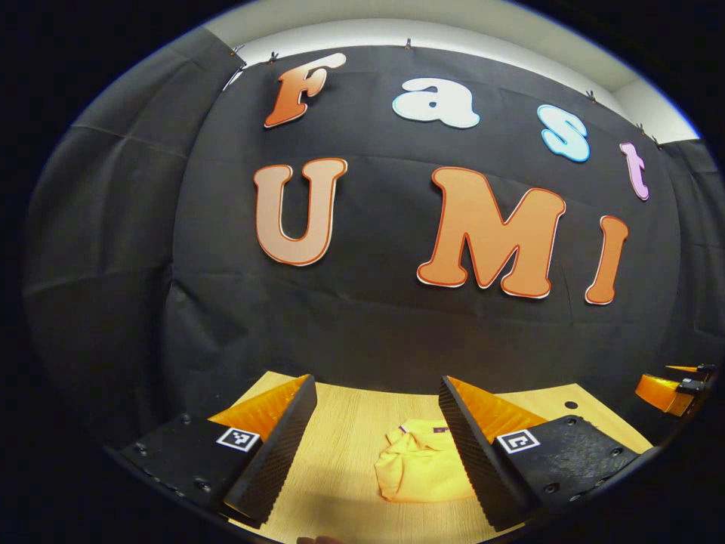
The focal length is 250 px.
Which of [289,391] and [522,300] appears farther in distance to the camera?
[522,300]

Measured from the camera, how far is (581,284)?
18.59 inches

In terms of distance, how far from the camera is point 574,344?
515mm

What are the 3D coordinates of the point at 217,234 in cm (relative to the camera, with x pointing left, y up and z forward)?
(41.9, 12.3, 59.7)

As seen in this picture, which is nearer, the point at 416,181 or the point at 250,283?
the point at 416,181

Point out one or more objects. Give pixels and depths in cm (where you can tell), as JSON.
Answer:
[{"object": "yellow shirt", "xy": [421, 468]}, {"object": "wooden table", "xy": [342, 446], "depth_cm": 38.8}]

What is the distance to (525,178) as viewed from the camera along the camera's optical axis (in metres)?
0.46

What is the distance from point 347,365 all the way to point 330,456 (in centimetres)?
31.3

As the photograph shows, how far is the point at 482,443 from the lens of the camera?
0.06 metres

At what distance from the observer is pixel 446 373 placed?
600 millimetres

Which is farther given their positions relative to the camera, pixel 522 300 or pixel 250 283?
pixel 250 283

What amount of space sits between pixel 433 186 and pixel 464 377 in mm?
598

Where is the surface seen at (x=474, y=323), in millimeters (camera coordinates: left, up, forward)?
(-287, -149, 561)

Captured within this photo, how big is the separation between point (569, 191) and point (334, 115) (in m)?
0.67

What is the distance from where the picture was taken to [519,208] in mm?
474

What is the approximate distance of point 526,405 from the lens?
1.604 feet

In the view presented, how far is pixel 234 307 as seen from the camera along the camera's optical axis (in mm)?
628

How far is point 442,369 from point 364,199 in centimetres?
55.2
